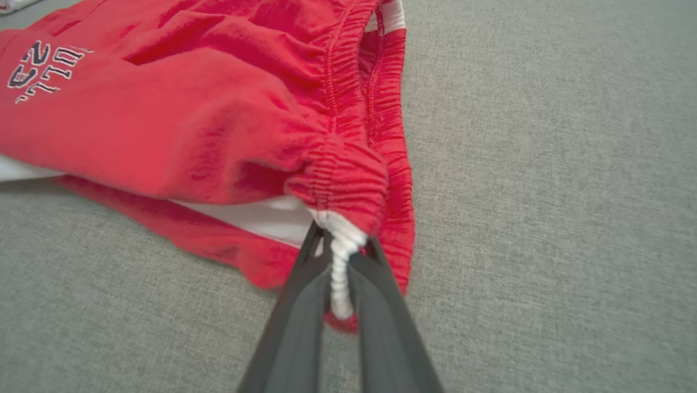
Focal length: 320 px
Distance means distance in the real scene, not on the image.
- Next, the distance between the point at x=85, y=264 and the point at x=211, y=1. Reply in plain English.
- The vector from the point at x=85, y=264 to the point at x=211, y=1 has a length of 178 mm.
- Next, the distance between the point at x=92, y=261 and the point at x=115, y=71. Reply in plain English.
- The vector from the point at x=92, y=261 to the point at x=115, y=71 has a length of 91 mm.
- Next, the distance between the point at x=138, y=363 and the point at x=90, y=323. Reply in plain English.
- The vector from the point at x=138, y=363 to the point at x=90, y=323 has a length of 29 mm.
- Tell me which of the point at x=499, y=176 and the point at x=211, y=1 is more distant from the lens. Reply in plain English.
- Ranking the point at x=499, y=176 and the point at x=211, y=1 by depth, the farther comes out as the point at x=211, y=1.
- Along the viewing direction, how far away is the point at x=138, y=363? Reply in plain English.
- The camera depth at the point at x=138, y=363 is 115 mm.
